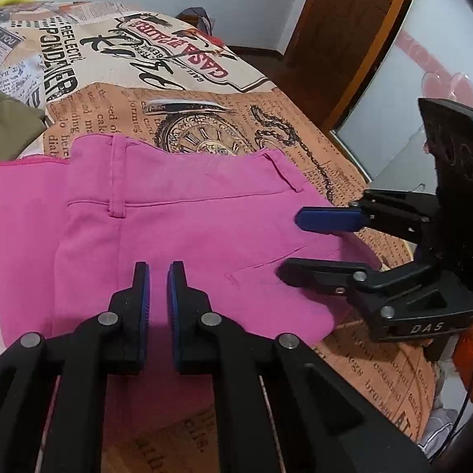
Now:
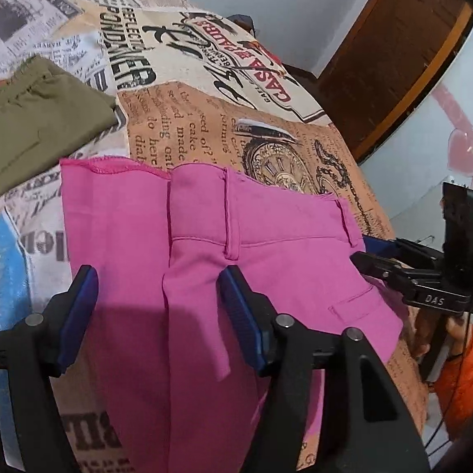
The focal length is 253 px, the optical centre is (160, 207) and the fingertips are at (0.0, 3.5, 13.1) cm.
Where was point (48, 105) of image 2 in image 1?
out of view
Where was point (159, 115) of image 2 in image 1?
[70, 114]
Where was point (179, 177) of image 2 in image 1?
[71, 154]
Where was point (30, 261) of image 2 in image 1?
out of view
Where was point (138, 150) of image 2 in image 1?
[52, 147]
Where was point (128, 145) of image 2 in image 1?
[42, 145]
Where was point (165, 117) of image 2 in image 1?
[76, 115]
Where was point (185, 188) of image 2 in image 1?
[73, 160]
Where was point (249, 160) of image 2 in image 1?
[164, 134]
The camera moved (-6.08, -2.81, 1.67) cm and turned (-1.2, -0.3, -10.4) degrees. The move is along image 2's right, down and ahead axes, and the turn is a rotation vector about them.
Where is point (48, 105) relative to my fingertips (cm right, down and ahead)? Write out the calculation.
Same point in image 1: out of view, so can't triangulate
Depth ≈ 24.3 cm
Right of the camera ≈ -12.3 cm
Down from the camera ≈ -11.3 cm
Offset = (right, down, depth) − fingertips = (-12.3, -11.3, 24.3) − (0.0, 3.5, 13.1) = (-12.3, -14.8, 11.2) cm
Would closing now pinch that exact spot? no
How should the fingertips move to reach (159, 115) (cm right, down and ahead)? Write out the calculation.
Same point in image 1: (70, 114)
Lens distortion: too large to triangulate
Depth ≈ 18.5 cm
Right of the camera ≈ 0.0 cm
Down from the camera ≈ -7.1 cm
Offset = (right, down, depth) − fingertips = (0.0, -7.1, 18.5) − (0.0, 3.5, 13.1) = (0.0, -10.6, 5.4) cm
Would closing now pinch that exact spot? no
